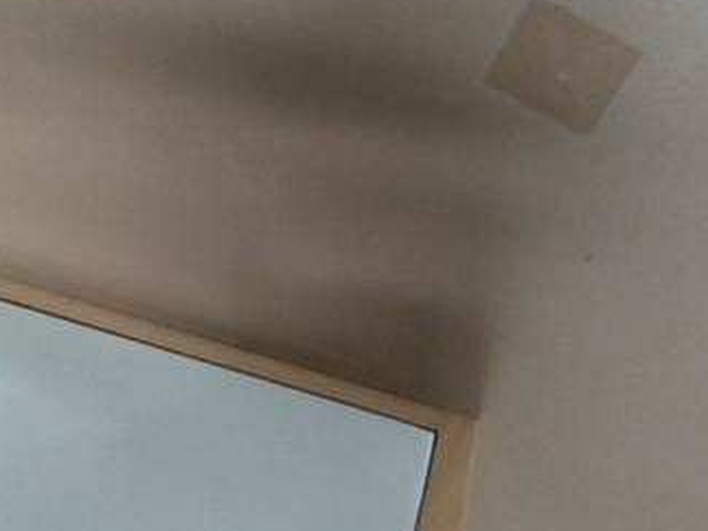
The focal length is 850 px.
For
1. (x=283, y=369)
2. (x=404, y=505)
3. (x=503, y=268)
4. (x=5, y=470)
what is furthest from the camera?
(x=283, y=369)

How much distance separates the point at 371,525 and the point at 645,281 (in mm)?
96

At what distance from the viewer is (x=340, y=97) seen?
22.8 cm

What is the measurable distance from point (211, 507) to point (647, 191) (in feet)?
0.438

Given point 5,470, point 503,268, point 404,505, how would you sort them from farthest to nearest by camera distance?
point 503,268, point 404,505, point 5,470

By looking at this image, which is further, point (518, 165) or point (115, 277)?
point (115, 277)

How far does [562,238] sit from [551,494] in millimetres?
84

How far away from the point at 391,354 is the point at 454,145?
65 millimetres

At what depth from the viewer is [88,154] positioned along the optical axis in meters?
0.248

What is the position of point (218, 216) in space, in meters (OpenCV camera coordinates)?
(-0.040, -0.014, 0.248)

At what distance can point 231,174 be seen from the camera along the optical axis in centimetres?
24.2

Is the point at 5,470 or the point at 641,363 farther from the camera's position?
the point at 641,363

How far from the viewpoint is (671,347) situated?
0.239 meters

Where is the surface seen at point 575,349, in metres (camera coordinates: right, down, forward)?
(0.061, 0.024, 0.244)

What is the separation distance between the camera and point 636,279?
0.766 ft

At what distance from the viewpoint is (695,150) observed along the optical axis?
0.717ft

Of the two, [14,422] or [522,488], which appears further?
[522,488]

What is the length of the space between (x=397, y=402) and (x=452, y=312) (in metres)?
0.033

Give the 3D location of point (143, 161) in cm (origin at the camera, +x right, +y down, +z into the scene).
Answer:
(-6.2, -3.1, 24.5)

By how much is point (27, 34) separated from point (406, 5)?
10.7 cm

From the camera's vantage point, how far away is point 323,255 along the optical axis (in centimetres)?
24.7

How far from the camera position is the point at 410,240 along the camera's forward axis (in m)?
0.240

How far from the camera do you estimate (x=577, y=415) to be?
252 millimetres
